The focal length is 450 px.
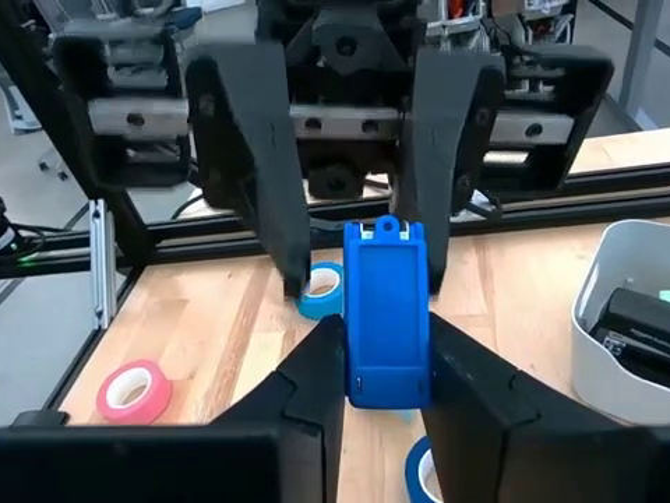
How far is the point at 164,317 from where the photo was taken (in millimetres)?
515

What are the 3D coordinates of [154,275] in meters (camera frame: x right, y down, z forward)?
(-0.233, 0.031, 0.582)

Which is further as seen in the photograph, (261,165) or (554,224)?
(554,224)

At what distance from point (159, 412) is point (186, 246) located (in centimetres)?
23.9

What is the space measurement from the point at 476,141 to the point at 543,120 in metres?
0.033

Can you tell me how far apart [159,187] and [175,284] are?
0.408m

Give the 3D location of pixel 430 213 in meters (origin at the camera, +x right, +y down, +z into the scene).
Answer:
(0.024, -0.010, 0.113)

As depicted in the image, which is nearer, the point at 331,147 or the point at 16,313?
the point at 331,147

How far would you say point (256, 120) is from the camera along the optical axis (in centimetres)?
12.6

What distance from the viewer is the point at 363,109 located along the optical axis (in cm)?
16.0

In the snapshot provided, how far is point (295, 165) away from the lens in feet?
0.387

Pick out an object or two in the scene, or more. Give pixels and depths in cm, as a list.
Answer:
- white bin (595,366): 30.3 cm

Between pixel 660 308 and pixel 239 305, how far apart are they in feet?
1.265

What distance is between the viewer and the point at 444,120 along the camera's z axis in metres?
0.132

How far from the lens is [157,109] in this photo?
15.5 cm

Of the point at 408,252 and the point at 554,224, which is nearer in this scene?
the point at 408,252

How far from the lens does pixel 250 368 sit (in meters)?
0.432

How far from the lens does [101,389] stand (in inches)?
16.46
